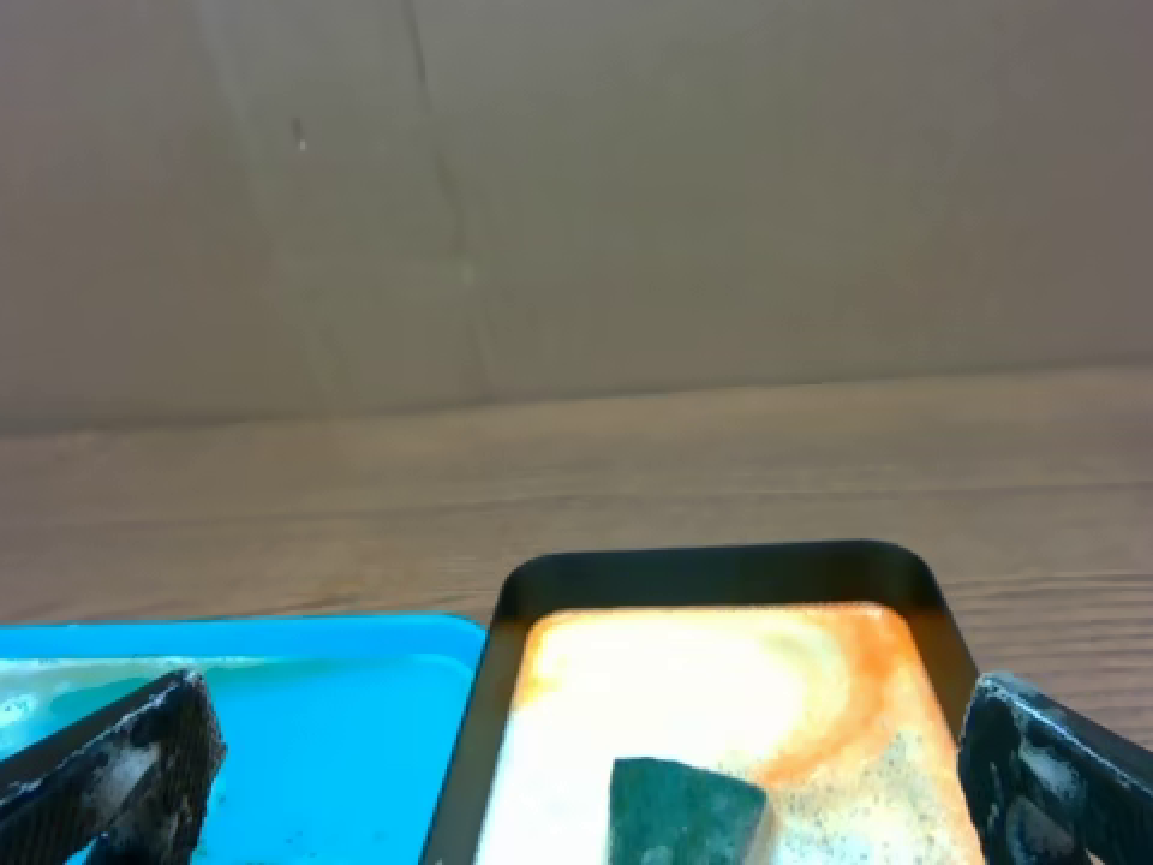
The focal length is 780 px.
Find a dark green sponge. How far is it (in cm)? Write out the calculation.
Pixel: (690, 815)
Endpoints: (611, 812), (765, 812)
Apparent size = 765 - 611 = 154 px
Actual size ≈ 4.9 cm
Distance = focal length · actual size / apparent size = 780 · 4.9 / 154 = 24.8 cm
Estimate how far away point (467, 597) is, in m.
0.42
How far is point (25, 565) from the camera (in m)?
0.51
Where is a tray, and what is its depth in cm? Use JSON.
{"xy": [844, 568], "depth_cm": 35.6}
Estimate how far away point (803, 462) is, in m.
0.50
